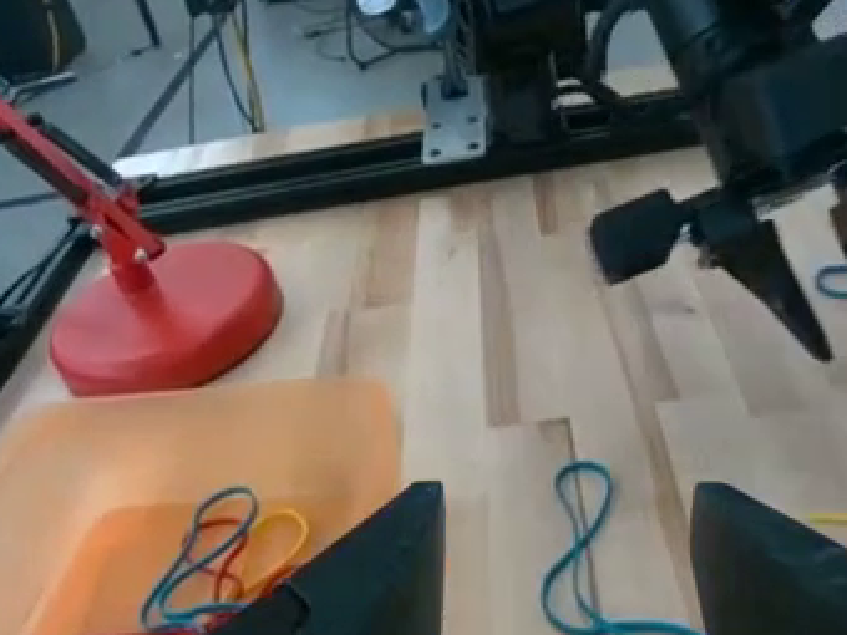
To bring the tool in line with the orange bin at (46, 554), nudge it left.
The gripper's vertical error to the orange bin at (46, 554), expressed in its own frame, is 16.3 centimeters down.
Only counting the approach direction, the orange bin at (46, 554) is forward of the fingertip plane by 24.6 centimeters.
